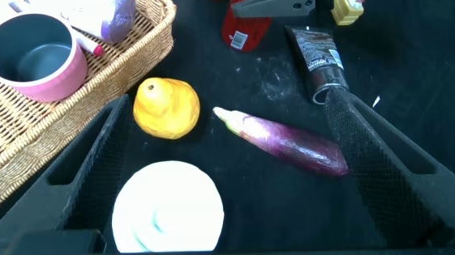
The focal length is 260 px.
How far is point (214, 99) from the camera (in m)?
0.338
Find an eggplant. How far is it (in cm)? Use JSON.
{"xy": [312, 153], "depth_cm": 29.2}
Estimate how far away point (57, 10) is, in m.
0.295
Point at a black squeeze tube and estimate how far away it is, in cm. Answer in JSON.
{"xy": [311, 40], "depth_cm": 37.2}
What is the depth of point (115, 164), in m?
0.099
